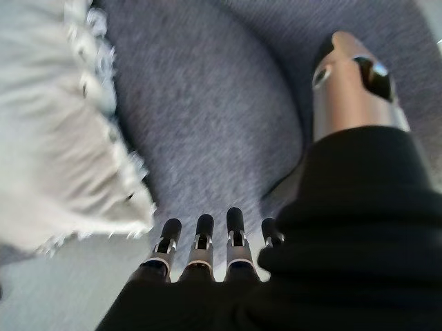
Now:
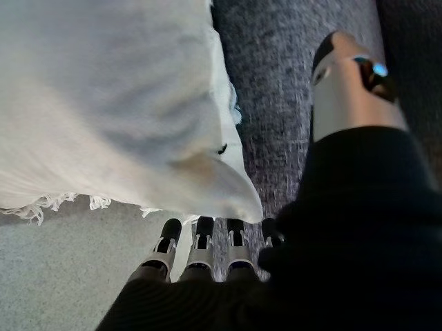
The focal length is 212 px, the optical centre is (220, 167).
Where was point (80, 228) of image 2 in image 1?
[79, 256]
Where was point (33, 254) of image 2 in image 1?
[50, 279]
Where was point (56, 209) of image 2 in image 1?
[61, 243]
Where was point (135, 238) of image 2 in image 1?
[122, 255]
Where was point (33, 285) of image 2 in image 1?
[54, 300]
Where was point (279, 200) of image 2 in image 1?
hidden
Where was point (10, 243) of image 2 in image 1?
[33, 274]
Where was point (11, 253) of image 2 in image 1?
[35, 281]
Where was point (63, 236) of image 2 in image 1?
[68, 264]
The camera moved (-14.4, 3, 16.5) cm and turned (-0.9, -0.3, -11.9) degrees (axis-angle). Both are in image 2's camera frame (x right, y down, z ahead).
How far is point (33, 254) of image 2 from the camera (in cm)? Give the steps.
Match in image 1: (50, 279)
Lens distortion: small
Corrected for the turn = (50, 279) rotated by (0.9, 0.3, 11.9) degrees = (34, 238)
Shift in y = 238 - 254 = -16 px
Pixels from centre = 238 - 167 = 71 px
Depth = (focal length × move down - pixels from centre × move ahead) / shift = (212 × 3 - 71 × 16.5) / (-16) = (636 - 1171.5) / (-16) = -535.5 / (-16) = 33.5 cm
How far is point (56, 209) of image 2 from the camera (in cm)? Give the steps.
Match in image 1: (61, 243)
Lens distortion: small
Corrected for the turn = (61, 243) rotated by (0.9, 0.3, 11.9) degrees = (52, 205)
Shift in x = 52 - 56 = -4 px, too small to triangulate
Depth ≈ 35.1 cm
